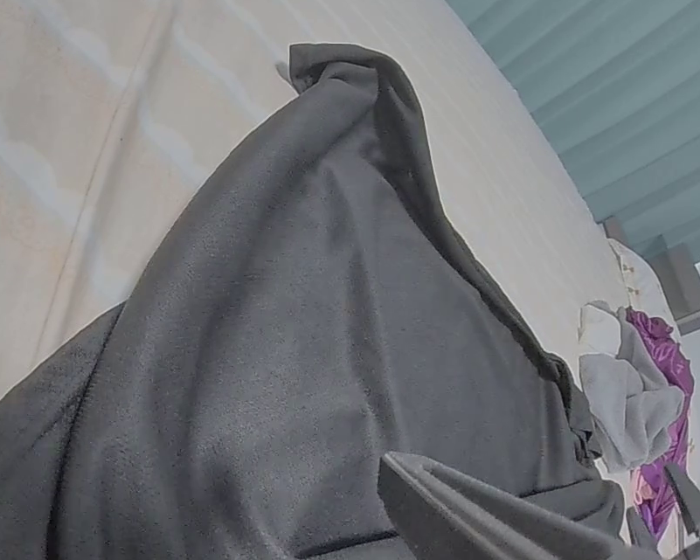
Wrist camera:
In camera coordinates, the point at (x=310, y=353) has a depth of 208 millimetres.
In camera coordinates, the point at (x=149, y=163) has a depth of 180 millimetres.
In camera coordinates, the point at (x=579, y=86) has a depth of 1495 millimetres.
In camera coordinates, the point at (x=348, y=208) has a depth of 275 millimetres.
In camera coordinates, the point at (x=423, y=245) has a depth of 349 millimetres.
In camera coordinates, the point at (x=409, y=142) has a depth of 327 millimetres.
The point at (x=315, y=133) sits 245 millimetres from the camera.
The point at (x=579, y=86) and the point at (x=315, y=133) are 1596 millimetres apart.
